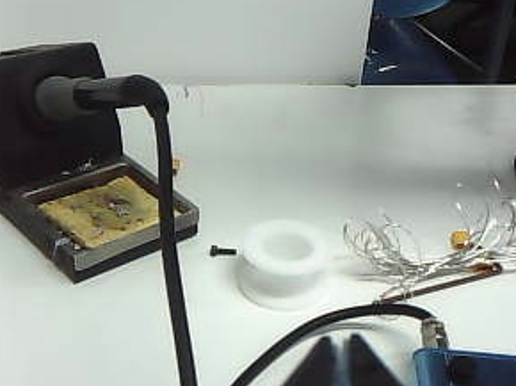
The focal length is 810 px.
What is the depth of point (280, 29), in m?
0.660
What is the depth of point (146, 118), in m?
0.558
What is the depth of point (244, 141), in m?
0.553
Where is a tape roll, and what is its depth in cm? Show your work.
Location: (282, 269)
Endpoints: (239, 259), (324, 269)
Apparent span = √((324 - 239)² + (269 - 259)²) = 86 px
Physical span ≈ 4.2 cm
Depth = focal length × physical span / apparent span = 810 × 4.2 / 86 = 39.6 cm
